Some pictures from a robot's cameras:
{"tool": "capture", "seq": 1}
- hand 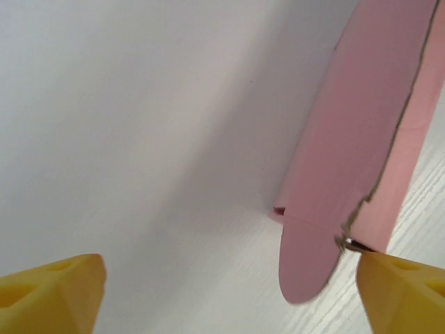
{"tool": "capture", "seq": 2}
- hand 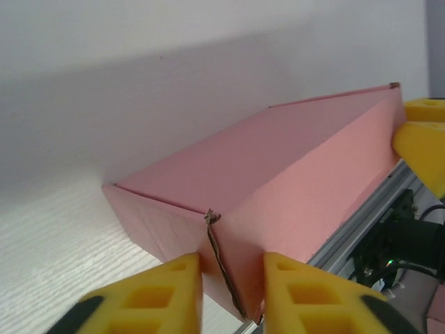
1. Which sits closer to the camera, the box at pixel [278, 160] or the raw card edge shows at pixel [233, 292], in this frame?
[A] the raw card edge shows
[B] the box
[A] the raw card edge shows
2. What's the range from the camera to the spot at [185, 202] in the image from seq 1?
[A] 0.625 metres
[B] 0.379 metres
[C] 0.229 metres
[C] 0.229 metres
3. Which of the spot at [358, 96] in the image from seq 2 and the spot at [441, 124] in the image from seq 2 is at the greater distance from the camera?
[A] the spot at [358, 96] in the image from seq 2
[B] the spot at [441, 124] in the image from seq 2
[A] the spot at [358, 96] in the image from seq 2
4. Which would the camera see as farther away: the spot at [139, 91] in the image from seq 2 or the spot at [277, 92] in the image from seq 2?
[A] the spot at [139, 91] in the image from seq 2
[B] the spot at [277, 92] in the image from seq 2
[B] the spot at [277, 92] in the image from seq 2
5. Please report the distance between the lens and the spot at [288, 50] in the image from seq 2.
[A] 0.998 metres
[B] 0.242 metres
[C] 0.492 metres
[B] 0.242 metres
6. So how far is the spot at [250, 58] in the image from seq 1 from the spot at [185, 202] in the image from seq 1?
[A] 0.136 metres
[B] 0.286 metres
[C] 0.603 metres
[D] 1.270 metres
[A] 0.136 metres
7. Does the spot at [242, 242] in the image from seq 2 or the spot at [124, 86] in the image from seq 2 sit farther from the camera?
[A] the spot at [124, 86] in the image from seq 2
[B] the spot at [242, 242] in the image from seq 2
[A] the spot at [124, 86] in the image from seq 2
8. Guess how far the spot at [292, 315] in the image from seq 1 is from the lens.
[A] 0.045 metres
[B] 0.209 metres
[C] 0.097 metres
[B] 0.209 metres
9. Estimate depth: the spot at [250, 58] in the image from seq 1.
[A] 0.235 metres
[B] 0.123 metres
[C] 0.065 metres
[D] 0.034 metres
[A] 0.235 metres
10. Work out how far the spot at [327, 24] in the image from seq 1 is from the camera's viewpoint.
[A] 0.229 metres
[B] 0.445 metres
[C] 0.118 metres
[A] 0.229 metres
